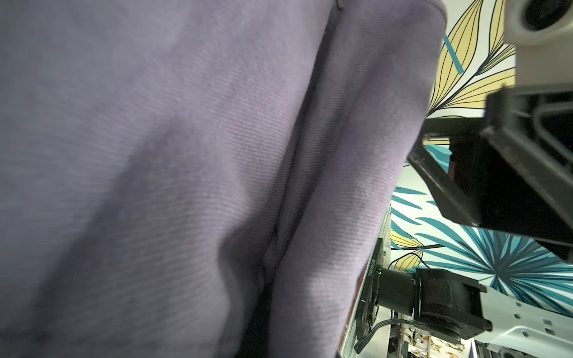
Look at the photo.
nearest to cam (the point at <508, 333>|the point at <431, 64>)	The point at <431, 64>.
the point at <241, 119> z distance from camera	6 centimetres.
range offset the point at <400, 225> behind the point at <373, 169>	56 centimetres.
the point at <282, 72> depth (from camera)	8 centimetres.
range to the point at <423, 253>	63 centimetres.
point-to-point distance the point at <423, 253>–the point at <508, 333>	39 centimetres.
